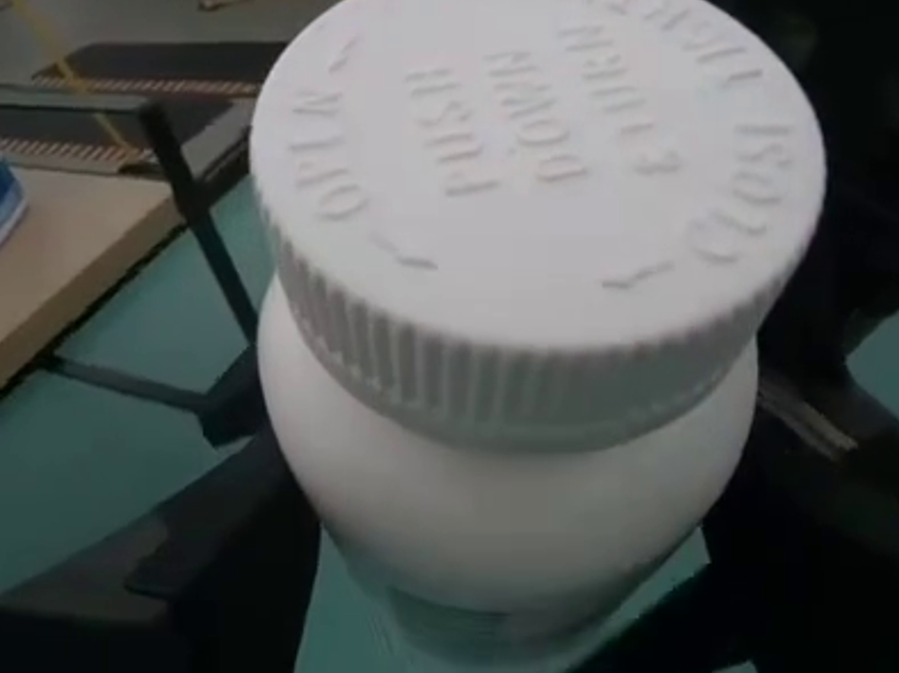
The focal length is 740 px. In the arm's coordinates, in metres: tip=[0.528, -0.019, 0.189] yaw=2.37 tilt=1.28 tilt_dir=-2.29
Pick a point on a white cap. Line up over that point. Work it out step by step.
White cap: at (537, 144)
Going straight down, the gripper lands at: (512, 452)
Error right in the picture ≈ 0.007 m
Error up in the picture ≈ -0.018 m (as if seen from straight overhead; perspective puts the point's pixel above the landing spot)
Picture right, in the arm's axes = (cos(yaw), sin(yaw)) = (cos(2.37), sin(2.37)) = (-0.717, 0.697)
Picture up, in the arm's axes = (-sin(yaw), cos(yaw)) = (-0.697, -0.717)
Move = error right × picture right + error up × picture up = 0.007 × (-0.717, 0.697) + (-0.018) × (-0.697, -0.717) = (0.008, 0.018) m
Goal = tip + move = (0.528, -0.019) + (0.008, 0.018) = (0.536, -0.001) m
Length of the move = √(0.008² + 0.018²) = 0.01970 m
Lined up to begin with (within 0.02 m)? 0.01970 < 0.02, so yes
